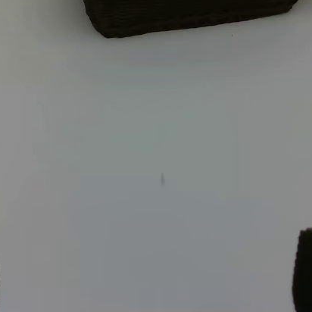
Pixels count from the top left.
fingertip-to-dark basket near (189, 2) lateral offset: Right: 6.0 centimetres.
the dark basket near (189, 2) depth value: 49.9 centimetres.
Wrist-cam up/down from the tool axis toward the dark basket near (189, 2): Up.
